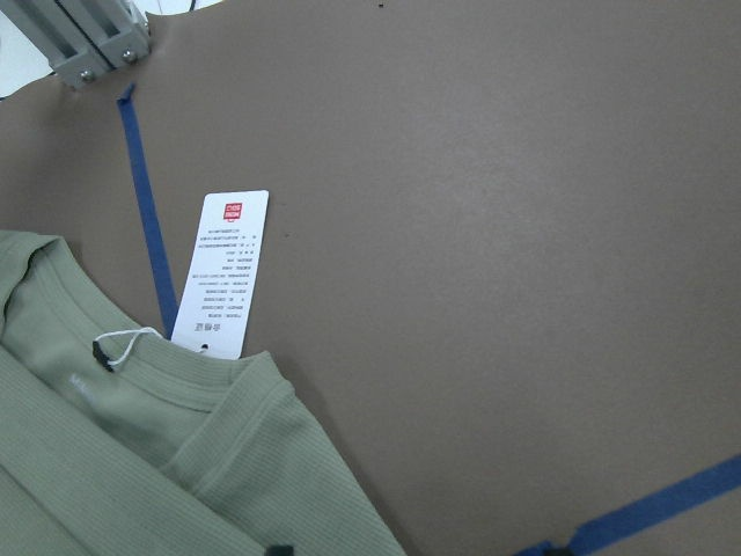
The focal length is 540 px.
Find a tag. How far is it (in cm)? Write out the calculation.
Pixel: (220, 286)
Endpoints: (204, 354), (237, 192)
Size in the image = sqrt((237 - 204)^2 + (354 - 192)^2) = 165 px
Actual size ≈ 9.6 cm
Depth = focal length * actual size / size in the image = 540 * 9.6 / 165 = 31.4 cm
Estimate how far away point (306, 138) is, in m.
0.320
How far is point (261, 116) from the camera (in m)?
0.336
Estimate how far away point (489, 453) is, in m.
0.222
